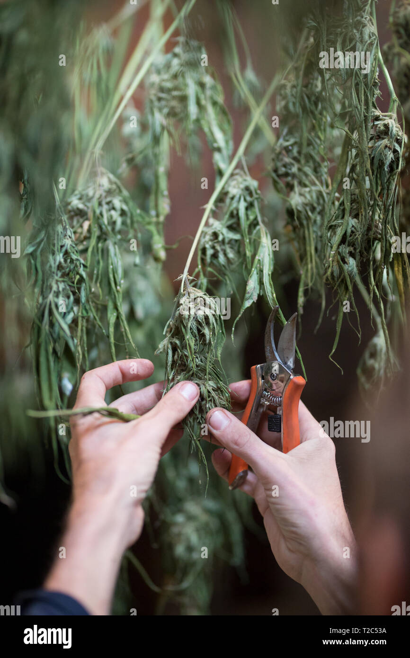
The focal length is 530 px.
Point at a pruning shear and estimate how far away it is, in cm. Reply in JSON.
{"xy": [272, 394], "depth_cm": 55.0}
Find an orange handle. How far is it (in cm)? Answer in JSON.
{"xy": [238, 462], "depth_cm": 56.4}
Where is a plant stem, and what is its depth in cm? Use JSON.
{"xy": [230, 169], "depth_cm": 58.2}
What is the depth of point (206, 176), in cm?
65.8
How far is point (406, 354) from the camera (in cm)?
62.4
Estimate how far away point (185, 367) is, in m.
0.533
